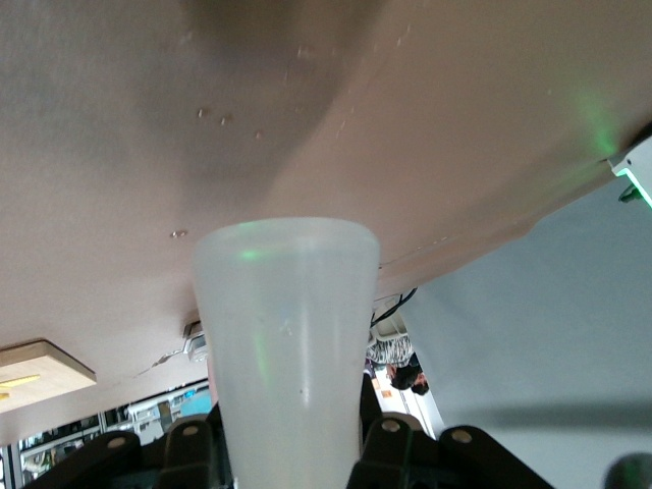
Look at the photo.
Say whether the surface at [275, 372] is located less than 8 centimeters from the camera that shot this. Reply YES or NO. NO
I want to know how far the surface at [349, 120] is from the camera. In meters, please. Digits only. 0.210
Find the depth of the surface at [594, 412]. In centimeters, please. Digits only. 135.7
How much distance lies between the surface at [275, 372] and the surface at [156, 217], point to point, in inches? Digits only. 6.2
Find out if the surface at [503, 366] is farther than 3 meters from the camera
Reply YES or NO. NO
